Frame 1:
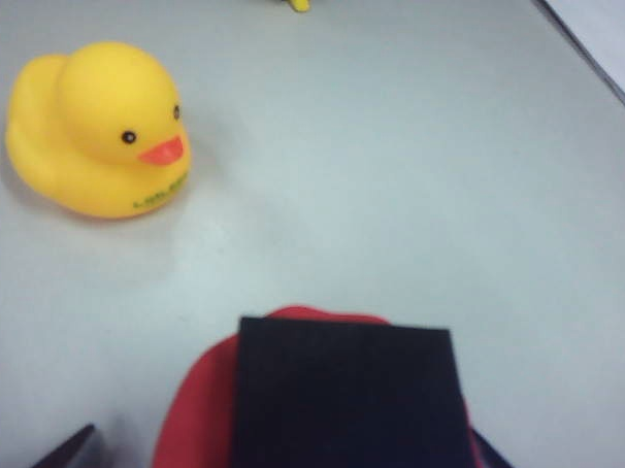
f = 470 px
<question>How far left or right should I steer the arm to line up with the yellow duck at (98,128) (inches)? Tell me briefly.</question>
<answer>Best guess: 1.6 inches left.</answer>
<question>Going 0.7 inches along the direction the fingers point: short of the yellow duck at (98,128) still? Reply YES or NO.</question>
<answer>YES.</answer>
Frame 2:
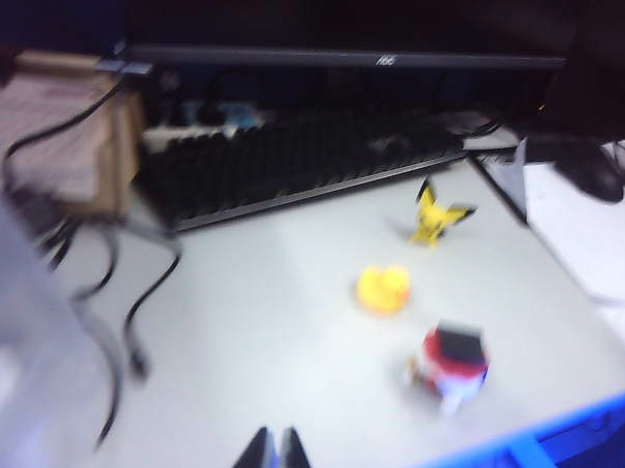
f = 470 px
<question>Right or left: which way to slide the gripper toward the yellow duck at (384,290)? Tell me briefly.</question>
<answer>My answer: right.</answer>
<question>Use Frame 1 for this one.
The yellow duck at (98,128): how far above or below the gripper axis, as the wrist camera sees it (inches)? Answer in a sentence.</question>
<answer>Offset is 2.1 inches up.</answer>
